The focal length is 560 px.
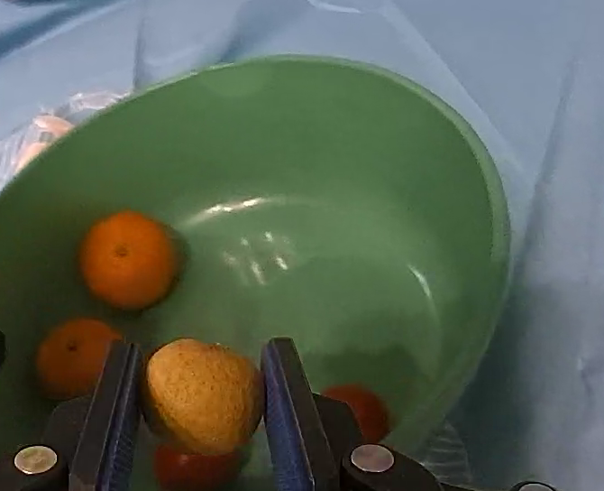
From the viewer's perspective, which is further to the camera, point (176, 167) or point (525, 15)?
point (525, 15)

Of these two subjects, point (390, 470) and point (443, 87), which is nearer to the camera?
point (390, 470)

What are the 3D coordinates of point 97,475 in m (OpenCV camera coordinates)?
(-0.029, 0.035, 0.075)

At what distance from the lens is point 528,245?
9.58 inches

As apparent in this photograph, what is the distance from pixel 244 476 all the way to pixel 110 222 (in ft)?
0.427

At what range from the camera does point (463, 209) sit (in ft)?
0.592

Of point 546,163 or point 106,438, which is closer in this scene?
point 106,438

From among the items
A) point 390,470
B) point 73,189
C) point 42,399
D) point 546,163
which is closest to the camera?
point 390,470

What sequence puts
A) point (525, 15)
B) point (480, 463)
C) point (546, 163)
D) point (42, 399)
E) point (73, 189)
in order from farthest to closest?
point (525, 15)
point (546, 163)
point (73, 189)
point (42, 399)
point (480, 463)

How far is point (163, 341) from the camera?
0.240 meters

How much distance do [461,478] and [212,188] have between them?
17.5cm

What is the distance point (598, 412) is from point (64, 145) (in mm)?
255

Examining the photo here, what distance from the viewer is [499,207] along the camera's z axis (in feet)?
0.500

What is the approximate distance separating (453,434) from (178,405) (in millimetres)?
125

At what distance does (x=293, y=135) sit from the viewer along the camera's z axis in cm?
25.0

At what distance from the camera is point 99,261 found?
0.238 meters

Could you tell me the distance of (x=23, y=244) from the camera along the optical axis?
0.750 feet

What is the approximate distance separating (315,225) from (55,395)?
0.138 m

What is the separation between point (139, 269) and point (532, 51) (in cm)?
29.1

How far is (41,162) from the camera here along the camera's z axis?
0.759ft

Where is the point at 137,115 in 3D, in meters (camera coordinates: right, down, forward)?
(-0.076, -0.061, 0.247)

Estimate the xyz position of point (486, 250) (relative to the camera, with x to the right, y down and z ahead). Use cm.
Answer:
(5.3, 0.2, 15.3)

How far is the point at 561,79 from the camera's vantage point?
317 millimetres
